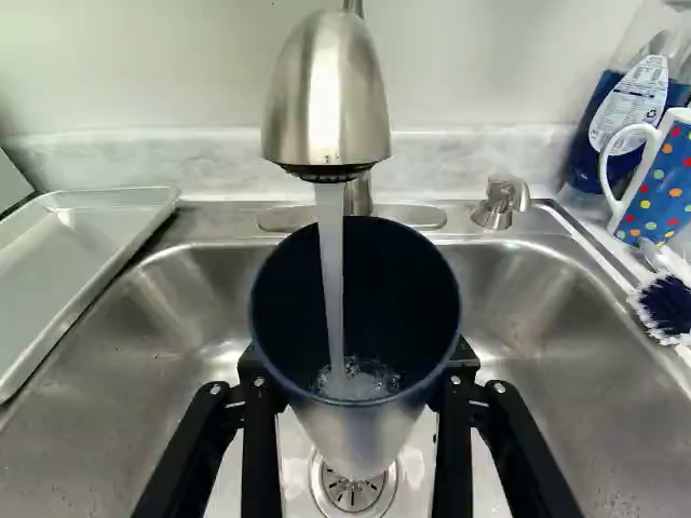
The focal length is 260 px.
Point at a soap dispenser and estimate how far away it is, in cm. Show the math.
Pixel: (499, 202)
Endpoints: (491, 229), (515, 177)
Size in the image = sqrt((515 - 491)^2 + (229 - 177)^2) = 57 px
True size ≈ 6.4 cm
Depth = focal length * true size / size in the image = 260 * 6.4 / 57 = 29.2 cm
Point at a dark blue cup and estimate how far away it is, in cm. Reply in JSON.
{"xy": [355, 426], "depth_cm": 9.1}
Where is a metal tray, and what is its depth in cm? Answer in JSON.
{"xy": [80, 244], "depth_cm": 30.1}
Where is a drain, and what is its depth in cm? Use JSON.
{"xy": [353, 493], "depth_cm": 30.0}
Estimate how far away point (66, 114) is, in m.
0.336
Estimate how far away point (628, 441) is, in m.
0.203
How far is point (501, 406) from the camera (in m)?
0.107
